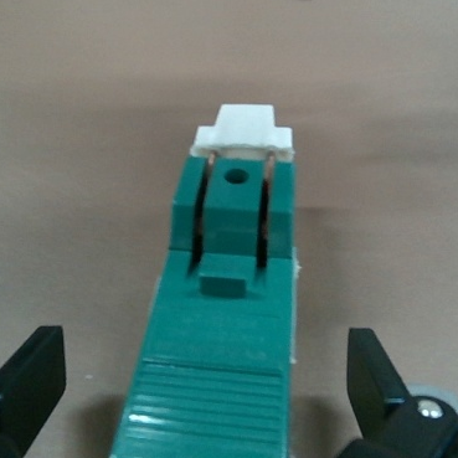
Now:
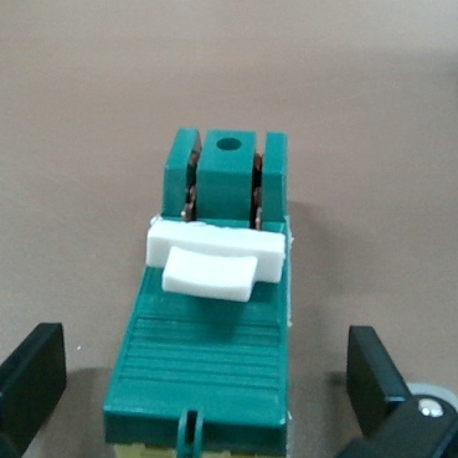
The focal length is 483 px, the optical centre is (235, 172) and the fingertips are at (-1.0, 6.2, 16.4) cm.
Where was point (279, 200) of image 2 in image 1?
[286, 237]
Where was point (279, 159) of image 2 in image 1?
[287, 193]
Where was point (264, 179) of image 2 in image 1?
[271, 215]
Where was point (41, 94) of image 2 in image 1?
[52, 96]
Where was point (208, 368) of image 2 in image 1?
[211, 419]
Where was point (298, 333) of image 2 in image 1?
[301, 358]
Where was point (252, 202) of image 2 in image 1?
[259, 239]
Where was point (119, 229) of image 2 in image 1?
[128, 247]
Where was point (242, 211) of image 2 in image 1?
[249, 247]
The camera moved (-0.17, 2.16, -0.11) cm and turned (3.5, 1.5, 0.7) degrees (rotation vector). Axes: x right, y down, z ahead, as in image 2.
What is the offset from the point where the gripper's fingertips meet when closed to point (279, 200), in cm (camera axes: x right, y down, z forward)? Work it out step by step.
In image 1: (286, 237)
Lens distortion: small
Without the rotation = (286, 237) rotated by (-3.5, -1.5, -0.7) degrees = (275, 267)
Disparity in y = 267 − 200 = 67 px
Pixels from centre = 267 − 172 = 95 px
Depth = (focal length × move down − pixels from centre × move ahead) / disparity = (483 × 2.16 − 95 × (-0.11)) / 67 = (1043.28 − (-10.45)) / 67 = 1053.73 / 67 = 15.7 cm
Right of the camera = (x − centre x) × depth / focal length = (279 − 235) × 15.7 / 483 = 1.4 cm
Down from the camera = (y − centre y) × depth / focal length = (200 − 172) × 15.7 / 483 = 0.9 cm
Offset = (right, down, depth) − fingertips = (1.4, 0.9, 15.7) − (-1.0, 6.2, 16.4) = (2.4, -5.3, -0.7) cm
If I closed now, would that point be between the fingertips? no
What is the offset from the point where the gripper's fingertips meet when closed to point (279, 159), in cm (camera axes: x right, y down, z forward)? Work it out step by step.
In image 1: (287, 193)
Lens distortion: small
Without the rotation = (287, 193) rotated by (-3.5, -1.5, -0.7) degrees = (275, 222)
Disparity in y = 222 − 159 = 63 px
Pixels from centre = 222 − 172 = 50 px
Depth = (focal length × move down − pixels from centre × move ahead) / disparity = (483 × 2.16 − 50 × (-0.11)) / 63 = (1043.28 − (-5.5)) / 63 = 1048.78 / 63 = 16.6 cm
Right of the camera = (x − centre x) × depth / focal length = (279 − 235) × 16.6 / 483 = 1.5 cm
Down from the camera = (y − centre y) × depth / focal length = (159 − 172) × 16.6 / 483 = -0.4 cm
Offset = (right, down, depth) − fingertips = (1.5, -0.4, 16.6) − (-1.0, 6.2, 16.4) = (2.5, -6.6, 0.2) cm
If I closed now, would that point be between the fingertips? no
